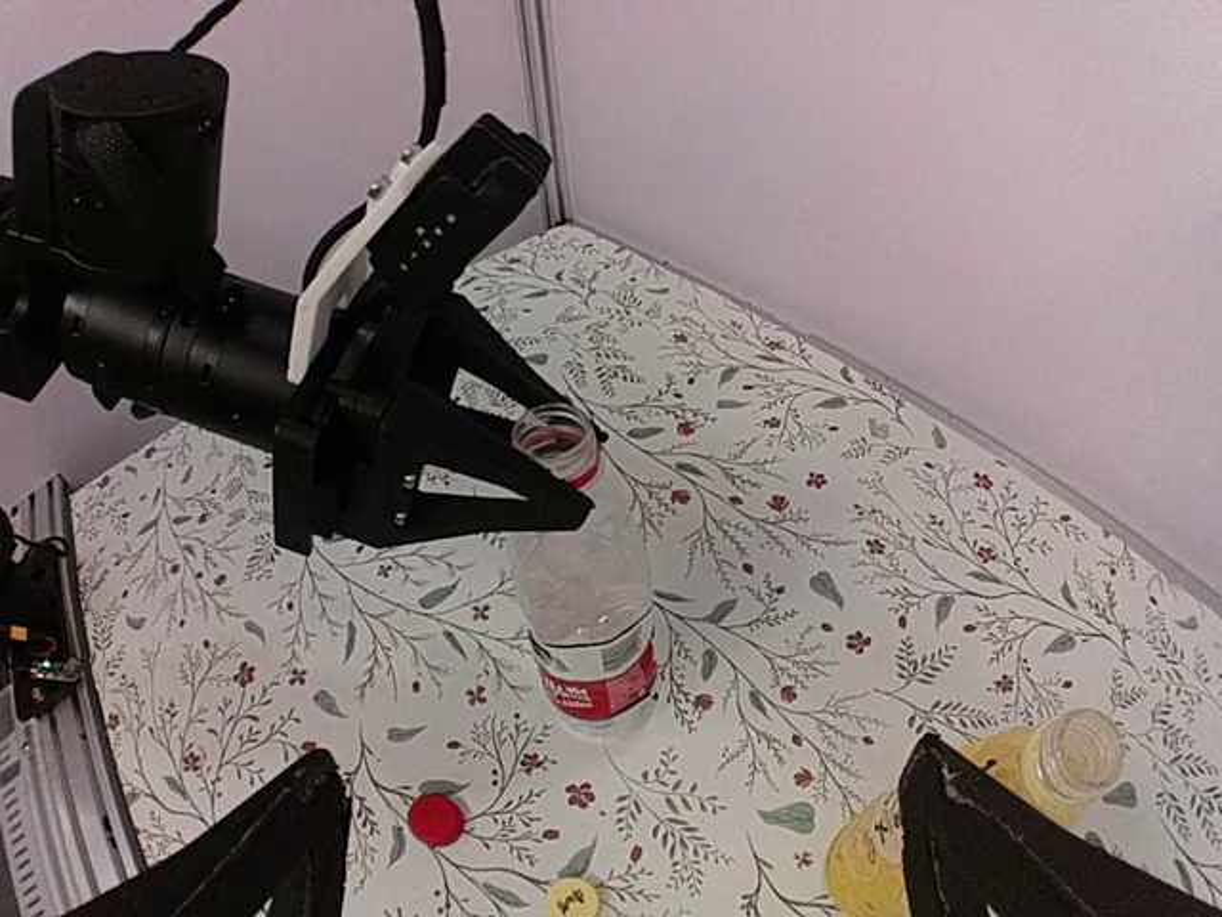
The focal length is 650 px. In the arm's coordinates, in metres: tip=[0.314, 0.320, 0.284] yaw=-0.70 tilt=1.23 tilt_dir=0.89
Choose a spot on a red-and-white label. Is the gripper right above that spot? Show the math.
Red-and-white label: pixel (592, 679)
Going straight down, the gripper lands: below the picture
Gap right in the picture ~ -0.026 m
Gap up in the picture ~ 0.107 m
Picture right, in the arm's axes = (cos(yaw), sin(yaw)) = (cos(-0.70), sin(-0.70)) = (0.765, -0.644)
Picture up, in the arm's axes = (-sin(yaw), cos(yaw)) = (0.644, 0.765)
Move = gap right * picture right + gap up * picture up = -0.026 * (0.765, -0.644) + 0.107 * (0.644, 0.765) = (0.049, 0.099) m
Goal = tip + move = (0.314, 0.320) + (0.049, 0.099) = (0.363, 0.419) m
Distance to move = sqrt(0.049**2 + 0.099**2) = 0.110 m
Lined up (within 0.02 m)? 0.110 >= 0.02, so no
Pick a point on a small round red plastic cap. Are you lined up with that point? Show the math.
Small round red plastic cap: pixel (434, 816)
Going straight down, the gripper lands: below the picture
Gap right in the picture ~ -0.126 m
Gap up in the picture ~ 0.056 m
Picture right, in the arm's axes = (cos(yaw), sin(yaw)) = (cos(-0.70), sin(-0.70)) = (0.765, -0.644)
Picture up, in the arm's axes = (-sin(yaw), cos(yaw)) = (0.644, 0.765)
Move = gap right * picture right + gap up * picture up = -0.126 * (0.765, -0.644) + 0.056 * (0.644, 0.765) = (-0.060, 0.124) m
Goal = tip + move = (0.314, 0.320) + (-0.060, 0.124) = (0.254, 0.444) m
Distance to move = sqrt((-0.060)**2 + 0.124**2) = 0.138 m
Lined up (within 0.02 m)? 0.138 >= 0.02, so no
